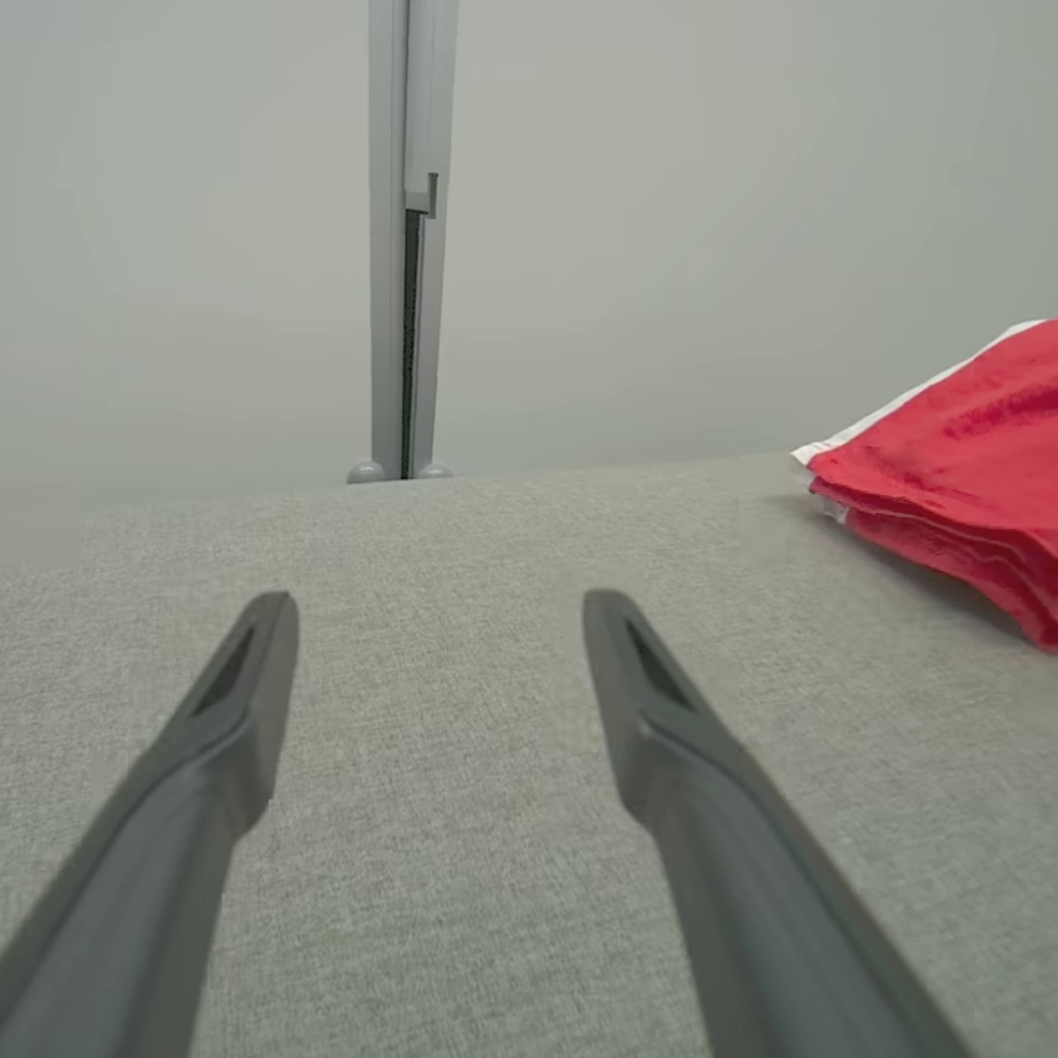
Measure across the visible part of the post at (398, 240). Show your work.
Actual span ~ 6.6 cm
Edges: (370, 239), (444, 242)
Span in pixels = sqrt((444 - 370)**2 + (242 - 239)**2) = 74 px
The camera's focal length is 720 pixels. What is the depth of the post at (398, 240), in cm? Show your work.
Depth = focal length * actual span / span in pixels = 720 * 6.6 / 74 = 64.2 cm
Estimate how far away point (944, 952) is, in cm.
17.8
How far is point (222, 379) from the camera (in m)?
0.672
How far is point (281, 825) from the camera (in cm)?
20.0
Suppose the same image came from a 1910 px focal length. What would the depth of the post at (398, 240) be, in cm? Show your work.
Depth = focal length * actual span / span in pixels = 1910 * 6.6 / 74 = 170.4 cm
